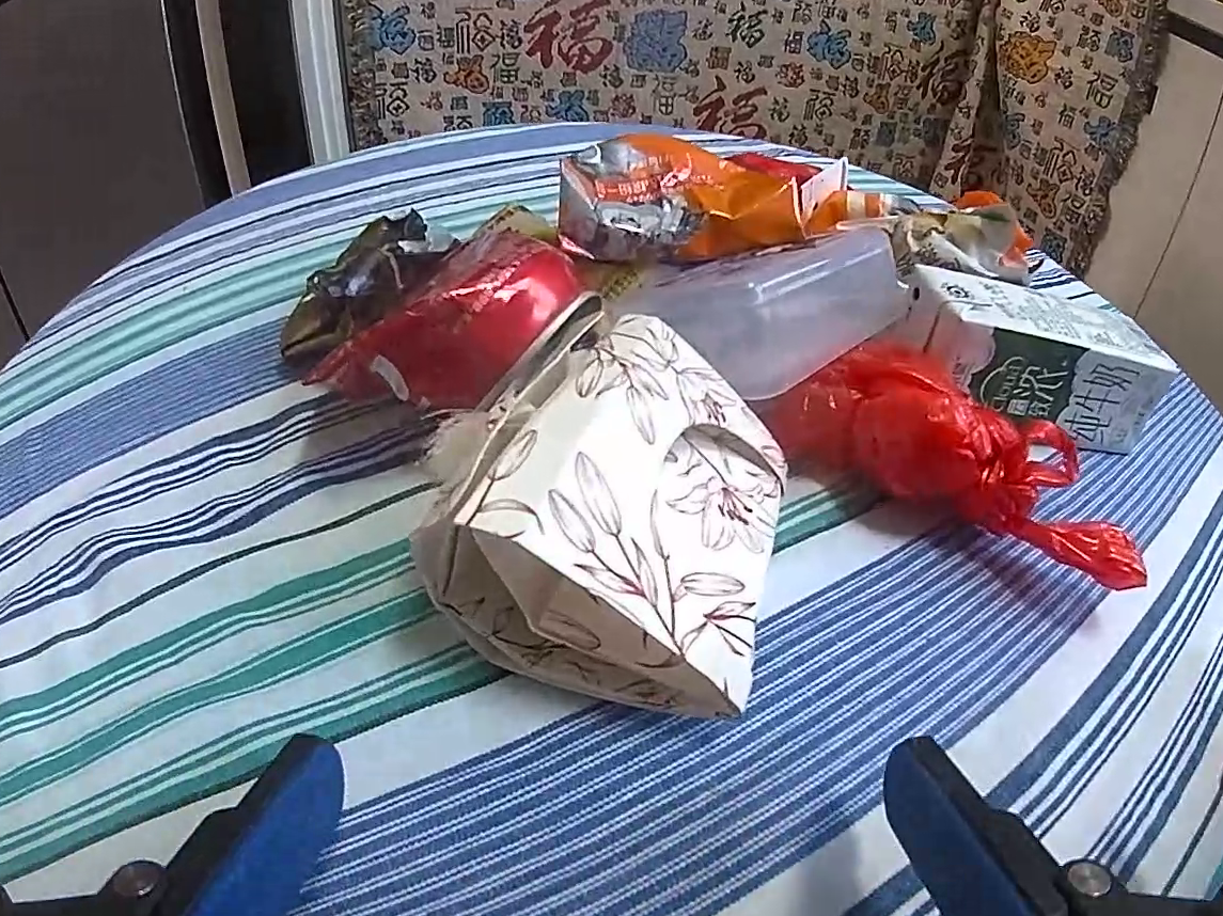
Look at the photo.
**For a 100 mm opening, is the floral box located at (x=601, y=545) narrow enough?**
yes

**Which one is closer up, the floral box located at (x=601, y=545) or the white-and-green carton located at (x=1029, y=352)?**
floral box

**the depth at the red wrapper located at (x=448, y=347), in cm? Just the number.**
15.7

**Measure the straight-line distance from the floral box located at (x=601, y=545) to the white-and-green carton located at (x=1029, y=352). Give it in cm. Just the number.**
16.9

